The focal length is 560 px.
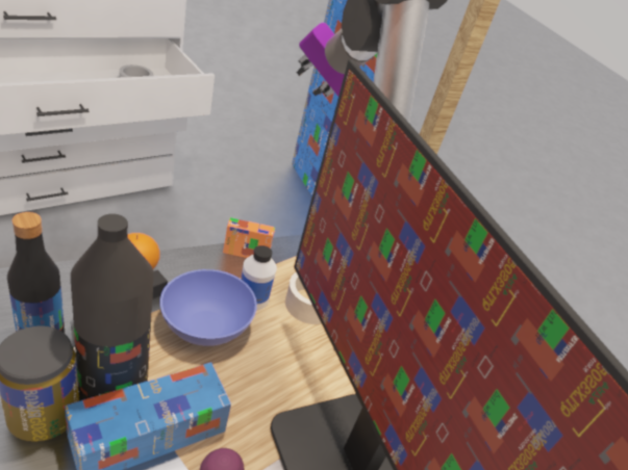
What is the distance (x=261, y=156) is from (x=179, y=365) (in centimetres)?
173.3

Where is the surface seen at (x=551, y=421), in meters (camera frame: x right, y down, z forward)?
(0.189, 0.149, 0.427)

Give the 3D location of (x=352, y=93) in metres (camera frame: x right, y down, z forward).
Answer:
(0.047, -0.172, 0.679)

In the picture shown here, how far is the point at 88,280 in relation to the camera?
64.2 cm

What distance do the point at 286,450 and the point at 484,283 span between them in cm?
44.2

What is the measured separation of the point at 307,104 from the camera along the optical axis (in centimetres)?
231.2

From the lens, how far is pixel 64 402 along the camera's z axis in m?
0.72

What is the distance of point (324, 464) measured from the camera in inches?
30.89

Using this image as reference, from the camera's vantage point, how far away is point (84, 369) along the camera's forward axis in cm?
73.2

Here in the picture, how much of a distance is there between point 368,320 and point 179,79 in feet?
3.97

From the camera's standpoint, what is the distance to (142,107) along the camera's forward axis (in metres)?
1.66

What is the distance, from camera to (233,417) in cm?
82.6

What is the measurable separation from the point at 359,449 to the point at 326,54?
0.69m

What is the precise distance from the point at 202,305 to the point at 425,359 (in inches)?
19.36

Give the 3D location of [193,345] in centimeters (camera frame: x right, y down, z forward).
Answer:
(-18.9, 17.5, 90.9)

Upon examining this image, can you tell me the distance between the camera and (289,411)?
0.84 meters

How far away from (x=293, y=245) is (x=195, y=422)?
46.9 cm

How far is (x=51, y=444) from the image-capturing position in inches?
29.51
